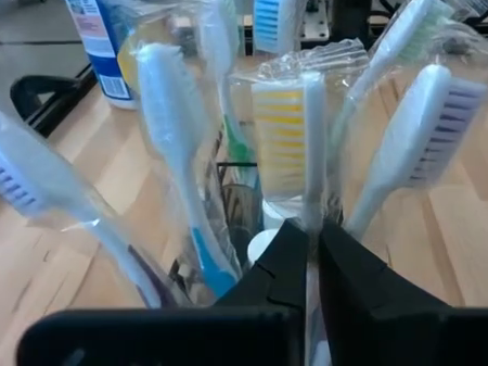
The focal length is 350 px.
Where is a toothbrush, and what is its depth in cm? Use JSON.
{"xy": [427, 127], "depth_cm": 9.0}
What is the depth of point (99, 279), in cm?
28.1
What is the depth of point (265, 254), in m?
0.081
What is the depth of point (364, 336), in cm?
6.0
